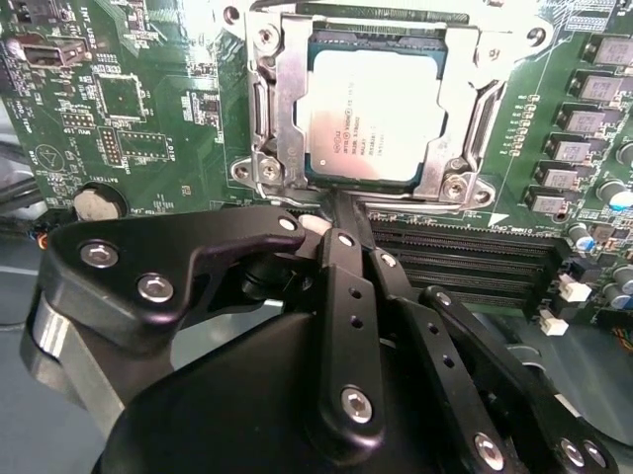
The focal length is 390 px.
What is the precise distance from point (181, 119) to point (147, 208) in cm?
4.9

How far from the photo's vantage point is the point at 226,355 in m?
0.069

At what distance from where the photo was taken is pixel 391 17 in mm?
118

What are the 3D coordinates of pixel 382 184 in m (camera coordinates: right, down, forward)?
(0.025, -0.019, 0.147)

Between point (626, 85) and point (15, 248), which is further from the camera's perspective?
point (15, 248)

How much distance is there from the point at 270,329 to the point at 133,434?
0.033 m

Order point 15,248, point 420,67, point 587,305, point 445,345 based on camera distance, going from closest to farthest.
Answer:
point 445,345
point 420,67
point 587,305
point 15,248

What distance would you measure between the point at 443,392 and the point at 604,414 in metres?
0.123

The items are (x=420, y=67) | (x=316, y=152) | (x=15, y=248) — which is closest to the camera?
(x=420, y=67)

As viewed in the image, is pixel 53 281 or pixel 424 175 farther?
pixel 424 175

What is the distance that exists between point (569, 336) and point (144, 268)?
0.191m

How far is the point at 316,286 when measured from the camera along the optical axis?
0.100 m

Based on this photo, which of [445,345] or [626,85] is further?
[626,85]

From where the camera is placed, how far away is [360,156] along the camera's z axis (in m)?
0.141

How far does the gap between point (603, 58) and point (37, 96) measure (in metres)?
0.198

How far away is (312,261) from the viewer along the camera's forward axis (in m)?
0.112

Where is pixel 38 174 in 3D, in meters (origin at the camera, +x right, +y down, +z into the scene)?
(-0.124, -0.027, 0.173)

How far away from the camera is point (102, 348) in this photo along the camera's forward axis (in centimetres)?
6.6

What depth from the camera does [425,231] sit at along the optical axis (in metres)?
0.165

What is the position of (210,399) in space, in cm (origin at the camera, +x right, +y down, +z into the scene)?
(-1.6, 2.6, 6.1)

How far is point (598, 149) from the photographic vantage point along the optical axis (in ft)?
0.447

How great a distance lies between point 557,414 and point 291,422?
63mm

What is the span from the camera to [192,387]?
0.061 meters
